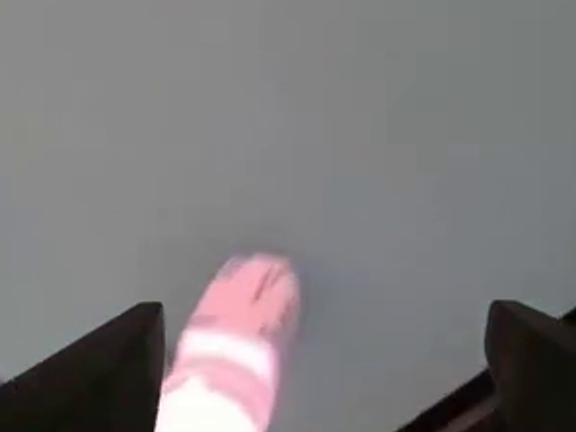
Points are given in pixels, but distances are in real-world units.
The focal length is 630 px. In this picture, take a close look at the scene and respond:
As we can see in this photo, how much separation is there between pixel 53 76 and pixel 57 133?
26 mm

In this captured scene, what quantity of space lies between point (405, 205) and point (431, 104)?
0.136 feet

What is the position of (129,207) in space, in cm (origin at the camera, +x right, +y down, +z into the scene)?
(-7.2, -0.4, 28.1)

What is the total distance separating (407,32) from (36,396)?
186mm

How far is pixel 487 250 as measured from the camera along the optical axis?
0.25 m

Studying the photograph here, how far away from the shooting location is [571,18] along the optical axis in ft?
0.68

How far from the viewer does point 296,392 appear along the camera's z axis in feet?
1.00

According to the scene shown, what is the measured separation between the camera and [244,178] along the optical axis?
0.855 feet

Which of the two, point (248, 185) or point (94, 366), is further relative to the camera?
point (248, 185)

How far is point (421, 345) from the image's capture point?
275 mm

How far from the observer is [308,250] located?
0.27 metres

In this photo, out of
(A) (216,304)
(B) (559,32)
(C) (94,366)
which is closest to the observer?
(C) (94,366)

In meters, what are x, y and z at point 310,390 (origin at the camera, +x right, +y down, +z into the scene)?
(0.010, 0.083, 0.301)

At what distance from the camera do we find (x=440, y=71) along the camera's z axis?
0.22m

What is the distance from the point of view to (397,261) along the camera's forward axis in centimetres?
26.1

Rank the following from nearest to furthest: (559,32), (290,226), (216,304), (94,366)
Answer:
(94,366)
(559,32)
(216,304)
(290,226)

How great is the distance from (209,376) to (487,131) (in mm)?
131

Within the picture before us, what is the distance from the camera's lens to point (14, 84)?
0.27m

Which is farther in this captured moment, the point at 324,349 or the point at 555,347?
the point at 324,349

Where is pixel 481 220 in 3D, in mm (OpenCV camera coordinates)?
(74, 2, 244)

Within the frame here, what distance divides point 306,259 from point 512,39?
0.387 feet

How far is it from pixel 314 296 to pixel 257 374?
0.210ft

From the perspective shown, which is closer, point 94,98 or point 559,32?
point 559,32
